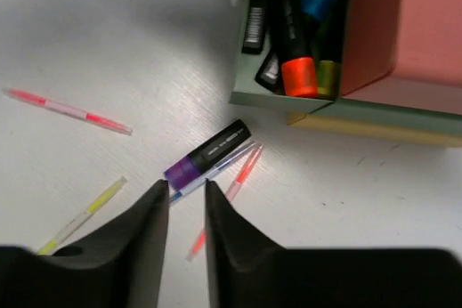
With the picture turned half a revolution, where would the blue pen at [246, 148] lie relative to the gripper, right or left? left
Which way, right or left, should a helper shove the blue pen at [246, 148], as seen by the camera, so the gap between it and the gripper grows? right
